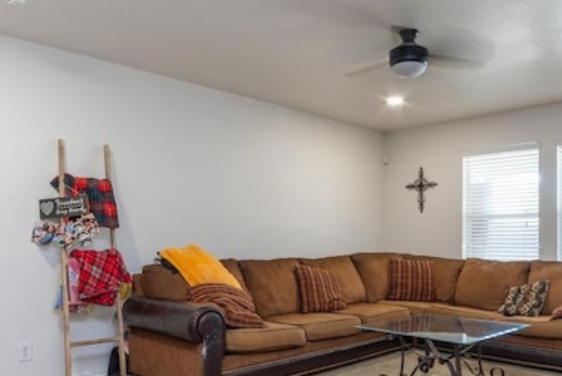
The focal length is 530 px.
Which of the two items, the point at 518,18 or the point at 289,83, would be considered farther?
the point at 289,83

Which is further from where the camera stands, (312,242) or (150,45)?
(312,242)

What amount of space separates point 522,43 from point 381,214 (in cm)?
327

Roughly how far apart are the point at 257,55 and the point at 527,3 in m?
1.88

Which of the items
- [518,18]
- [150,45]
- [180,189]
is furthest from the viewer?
[180,189]

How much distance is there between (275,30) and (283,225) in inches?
91.3

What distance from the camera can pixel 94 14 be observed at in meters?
3.45

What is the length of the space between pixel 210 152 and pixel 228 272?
121 cm

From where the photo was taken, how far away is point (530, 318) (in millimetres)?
4094

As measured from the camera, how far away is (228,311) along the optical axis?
11.9 feet

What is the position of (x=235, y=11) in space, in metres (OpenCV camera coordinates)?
(-0.25, -1.03, 3.27)

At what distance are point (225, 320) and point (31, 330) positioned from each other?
1.39 meters

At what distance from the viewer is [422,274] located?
5.32 meters

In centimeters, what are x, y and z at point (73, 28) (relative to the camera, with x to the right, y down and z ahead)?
(-130, -100, 371)

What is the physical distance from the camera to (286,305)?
14.8ft

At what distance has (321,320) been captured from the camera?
4.04 metres

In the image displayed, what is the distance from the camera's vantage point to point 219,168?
4928 mm

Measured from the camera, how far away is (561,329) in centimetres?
373

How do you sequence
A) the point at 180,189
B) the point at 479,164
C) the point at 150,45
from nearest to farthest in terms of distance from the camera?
the point at 150,45 → the point at 180,189 → the point at 479,164

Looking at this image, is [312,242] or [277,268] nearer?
[277,268]

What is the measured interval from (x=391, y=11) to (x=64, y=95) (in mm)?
2433

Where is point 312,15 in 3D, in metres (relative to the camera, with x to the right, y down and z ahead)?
(0.20, -1.02, 3.27)

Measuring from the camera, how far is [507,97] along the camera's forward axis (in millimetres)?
4846
